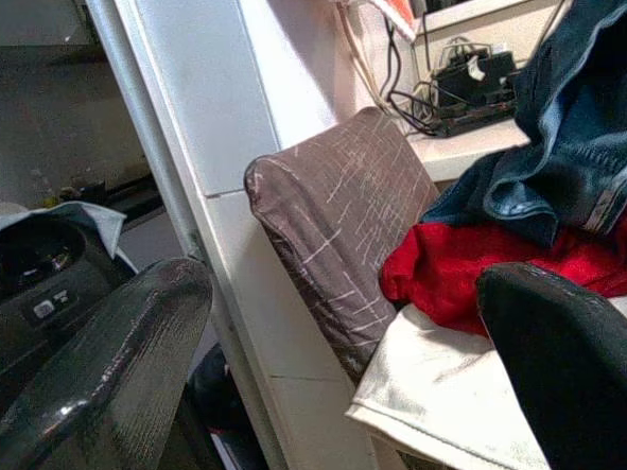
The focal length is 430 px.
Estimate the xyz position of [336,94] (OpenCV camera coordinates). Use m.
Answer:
(0.032, -0.195, 0.600)

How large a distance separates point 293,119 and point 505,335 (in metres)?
0.43

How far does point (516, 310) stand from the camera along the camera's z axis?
0.09m

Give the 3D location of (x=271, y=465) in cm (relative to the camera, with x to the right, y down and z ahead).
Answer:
(-7.1, 38.5, 71.9)

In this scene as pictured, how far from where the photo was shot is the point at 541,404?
8.0 centimetres

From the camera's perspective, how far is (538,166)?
0.888ft

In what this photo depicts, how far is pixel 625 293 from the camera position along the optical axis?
0.854 feet

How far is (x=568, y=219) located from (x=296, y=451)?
22.33 inches

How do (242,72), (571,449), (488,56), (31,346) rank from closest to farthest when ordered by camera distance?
1. (571,449)
2. (31,346)
3. (242,72)
4. (488,56)

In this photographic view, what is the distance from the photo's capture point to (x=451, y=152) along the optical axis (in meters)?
0.64

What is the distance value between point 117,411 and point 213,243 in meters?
0.48

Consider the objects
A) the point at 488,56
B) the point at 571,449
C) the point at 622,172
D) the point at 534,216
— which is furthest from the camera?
the point at 488,56

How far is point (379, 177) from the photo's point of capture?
0.49 m

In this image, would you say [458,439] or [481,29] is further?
[481,29]

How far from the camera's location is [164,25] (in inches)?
18.38

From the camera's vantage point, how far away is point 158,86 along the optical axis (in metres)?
0.48

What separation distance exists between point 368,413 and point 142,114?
0.40m

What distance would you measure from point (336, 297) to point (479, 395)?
0.12 meters

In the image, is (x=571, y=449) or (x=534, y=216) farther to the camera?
(x=534, y=216)

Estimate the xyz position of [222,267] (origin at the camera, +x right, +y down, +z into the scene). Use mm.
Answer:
(-116, 41, 547)

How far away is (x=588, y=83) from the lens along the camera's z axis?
280 mm

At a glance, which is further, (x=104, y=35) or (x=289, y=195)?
(x=104, y=35)

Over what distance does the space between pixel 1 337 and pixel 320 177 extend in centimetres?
30.2
